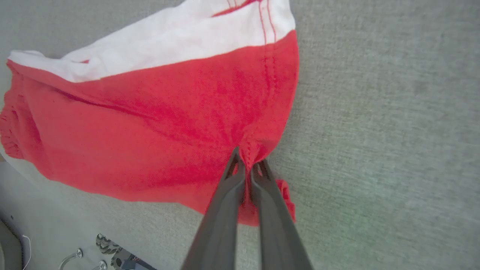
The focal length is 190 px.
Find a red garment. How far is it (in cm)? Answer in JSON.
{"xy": [168, 127], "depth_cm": 13.1}
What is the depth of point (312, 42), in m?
0.096
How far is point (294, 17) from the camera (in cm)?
9.9
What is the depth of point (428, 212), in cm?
8.2
